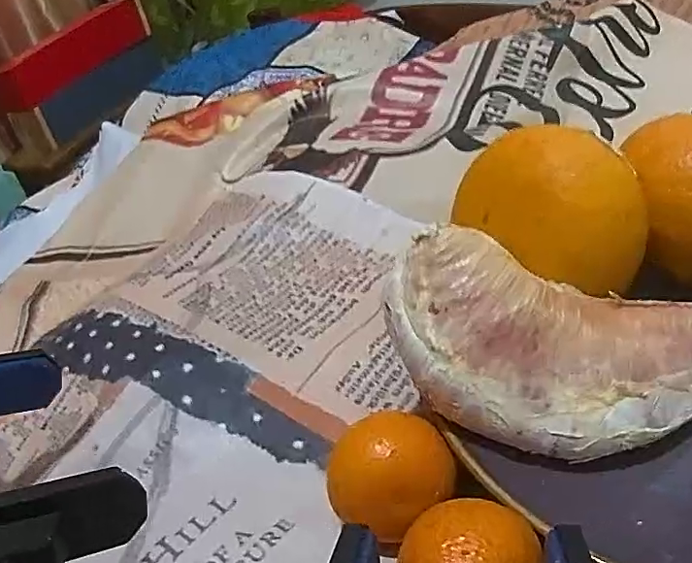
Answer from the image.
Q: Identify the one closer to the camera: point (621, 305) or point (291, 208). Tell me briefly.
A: From the camera's viewpoint, the closer of point (621, 305) and point (291, 208) is point (621, 305).
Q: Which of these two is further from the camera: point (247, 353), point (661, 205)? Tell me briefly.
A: Comparing point (247, 353) with point (661, 205), the object at greater depth is point (247, 353).
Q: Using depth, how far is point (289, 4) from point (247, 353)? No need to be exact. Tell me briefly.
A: The vector from point (289, 4) to point (247, 353) has a length of 1.52 m.
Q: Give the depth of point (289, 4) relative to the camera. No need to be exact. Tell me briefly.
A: Looking through the camera, point (289, 4) is about 1.50 m away.
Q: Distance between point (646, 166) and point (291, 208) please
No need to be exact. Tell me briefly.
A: Straight-line distance, point (646, 166) to point (291, 208): 0.15 m.
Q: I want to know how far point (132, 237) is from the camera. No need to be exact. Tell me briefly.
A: In camera coordinates, point (132, 237) has a depth of 0.35 m.
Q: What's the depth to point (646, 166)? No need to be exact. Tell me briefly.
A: The z-distance from the camera to point (646, 166) is 0.17 m.
